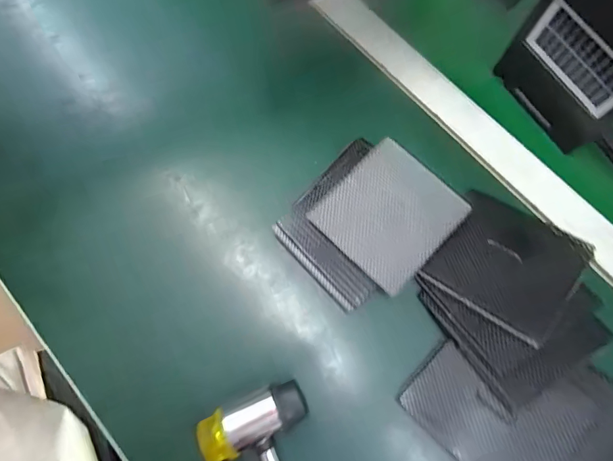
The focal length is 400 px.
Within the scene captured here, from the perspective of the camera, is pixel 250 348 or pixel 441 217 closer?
pixel 441 217

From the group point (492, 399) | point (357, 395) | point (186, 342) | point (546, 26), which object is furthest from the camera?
point (186, 342)

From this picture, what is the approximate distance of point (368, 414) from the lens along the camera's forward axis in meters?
0.396

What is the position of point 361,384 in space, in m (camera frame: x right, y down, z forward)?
(0.057, 0.160, 0.418)

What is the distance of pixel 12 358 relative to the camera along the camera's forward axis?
496 mm

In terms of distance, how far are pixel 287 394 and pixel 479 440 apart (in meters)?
0.146

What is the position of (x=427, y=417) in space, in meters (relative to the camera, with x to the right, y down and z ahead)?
(0.096, 0.147, 0.318)

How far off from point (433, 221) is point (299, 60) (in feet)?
0.953

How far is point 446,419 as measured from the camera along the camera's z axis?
1.023ft

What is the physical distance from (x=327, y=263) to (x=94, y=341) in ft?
0.879

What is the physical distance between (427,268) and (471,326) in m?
0.057

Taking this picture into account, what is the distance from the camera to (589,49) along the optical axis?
1.054 feet

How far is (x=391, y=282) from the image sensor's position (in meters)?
0.334

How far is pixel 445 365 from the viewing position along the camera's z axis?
324 millimetres

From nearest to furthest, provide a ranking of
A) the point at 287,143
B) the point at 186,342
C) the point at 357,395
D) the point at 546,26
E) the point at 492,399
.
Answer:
the point at 492,399 < the point at 546,26 < the point at 357,395 < the point at 186,342 < the point at 287,143

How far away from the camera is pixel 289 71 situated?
1.712 ft

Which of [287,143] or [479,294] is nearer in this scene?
[479,294]

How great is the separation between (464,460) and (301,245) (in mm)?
206

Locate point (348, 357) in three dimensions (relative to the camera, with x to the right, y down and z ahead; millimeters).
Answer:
(46, 140, 443)

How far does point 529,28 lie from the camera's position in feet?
1.171

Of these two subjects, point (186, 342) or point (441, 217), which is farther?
point (186, 342)

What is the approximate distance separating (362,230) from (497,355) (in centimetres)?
14.1

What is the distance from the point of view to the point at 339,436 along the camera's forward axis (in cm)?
38.8
